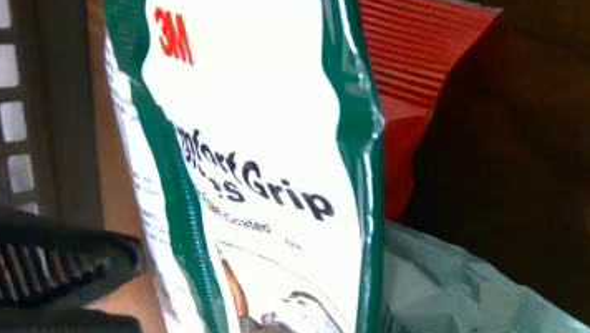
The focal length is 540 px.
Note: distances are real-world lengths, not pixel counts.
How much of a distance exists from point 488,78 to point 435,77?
13 millimetres

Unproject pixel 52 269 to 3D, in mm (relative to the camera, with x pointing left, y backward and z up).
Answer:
(85, -195, -37)

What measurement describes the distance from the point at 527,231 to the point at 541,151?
0.058ft

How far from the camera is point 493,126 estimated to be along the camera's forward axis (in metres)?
0.117

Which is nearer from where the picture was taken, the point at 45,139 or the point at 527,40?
the point at 527,40

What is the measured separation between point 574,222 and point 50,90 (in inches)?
14.05

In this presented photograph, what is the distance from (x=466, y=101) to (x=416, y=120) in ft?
0.053

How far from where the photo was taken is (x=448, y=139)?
128 mm

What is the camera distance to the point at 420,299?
0.113 meters

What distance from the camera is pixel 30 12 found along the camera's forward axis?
0.355 metres

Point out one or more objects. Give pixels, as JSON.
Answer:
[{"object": "package", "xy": [244, 161]}]

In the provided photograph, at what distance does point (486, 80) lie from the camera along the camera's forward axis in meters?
0.117

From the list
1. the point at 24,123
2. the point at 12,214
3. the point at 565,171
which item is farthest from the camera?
the point at 24,123

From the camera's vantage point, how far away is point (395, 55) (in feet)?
0.392

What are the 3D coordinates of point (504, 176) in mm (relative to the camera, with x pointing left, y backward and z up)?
(-47, -116, -2)

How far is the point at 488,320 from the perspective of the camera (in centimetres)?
10.4

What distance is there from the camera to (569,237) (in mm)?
104
